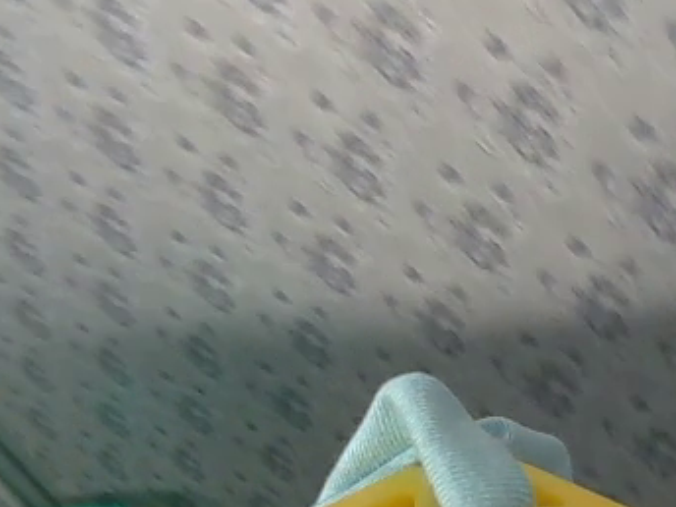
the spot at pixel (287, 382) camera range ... 0.637 m.
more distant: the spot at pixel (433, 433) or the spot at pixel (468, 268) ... The spot at pixel (468, 268).
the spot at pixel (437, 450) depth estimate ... 0.082 m.
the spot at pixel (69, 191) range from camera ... 0.610 m.
